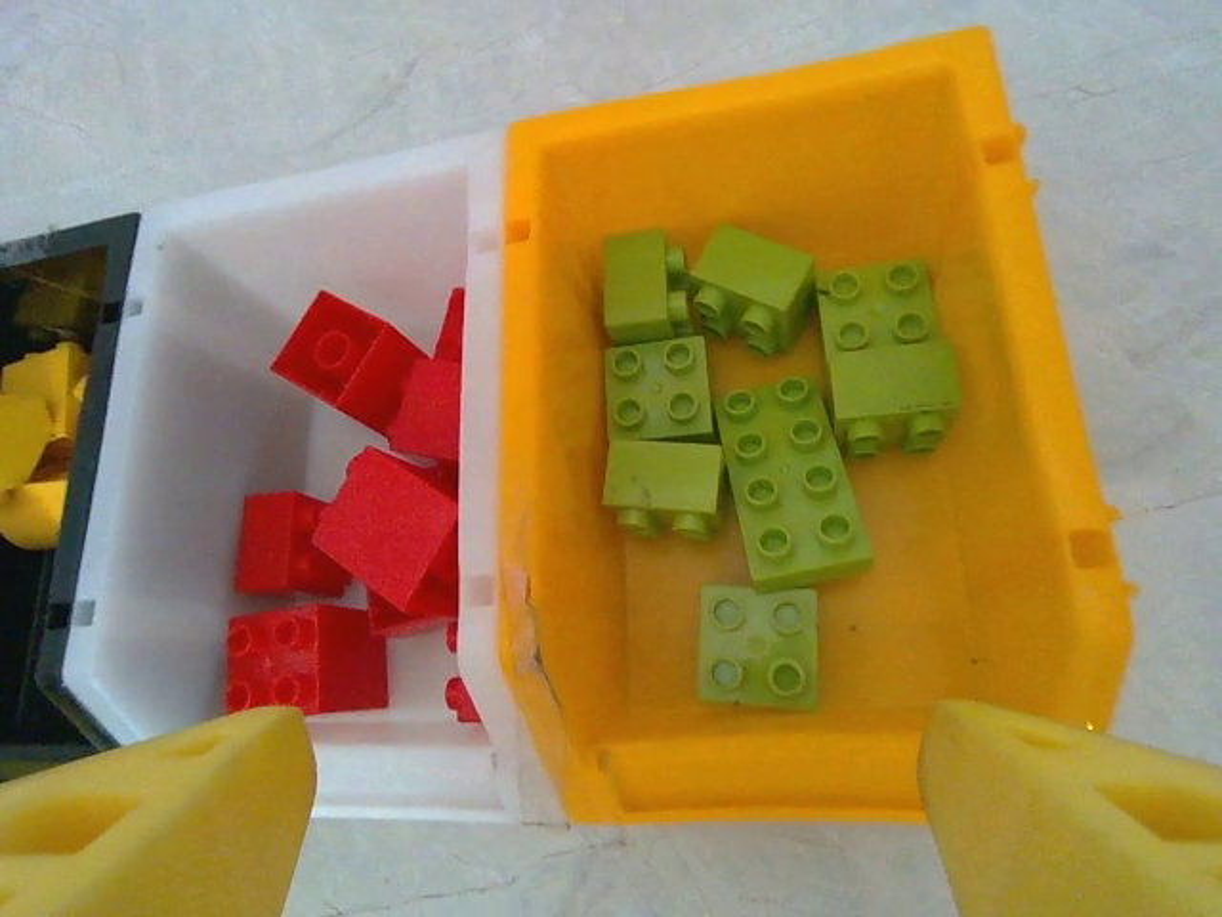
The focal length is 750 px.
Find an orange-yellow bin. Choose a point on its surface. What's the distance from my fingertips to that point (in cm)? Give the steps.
Where the fingertips would meet: at (614, 744), depth ≈ 9.3 cm
Orange-yellow bin: at (881, 153), depth ≈ 19.2 cm
Forward = object depth - fingertip depth = 19.2 - 9.3 = 9.9 cm
Right of the fingertips ≈ 7.0 cm
Down from the fingertips ≈ -11.4 cm
Total distance = √(forward² + right² + down²) = √(9.9² + 7.0² + (-11.4)²) = 16.6 cm
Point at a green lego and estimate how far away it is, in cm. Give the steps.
Position in the image: (757, 639)
Opposite edges: (700, 644), (817, 649)
Span in pixels = √((817 - 700)² + (649 - 644)²) = 117 px
True span ≈ 3.1 cm
Depth = focal length · true span / span in pixels = 750 · 3.1 / 117 = 19.9 cm
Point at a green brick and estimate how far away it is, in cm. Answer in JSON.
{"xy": [804, 530], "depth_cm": 20.0}
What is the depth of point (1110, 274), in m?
0.225
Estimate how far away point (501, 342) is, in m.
0.182
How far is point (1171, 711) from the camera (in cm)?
19.2
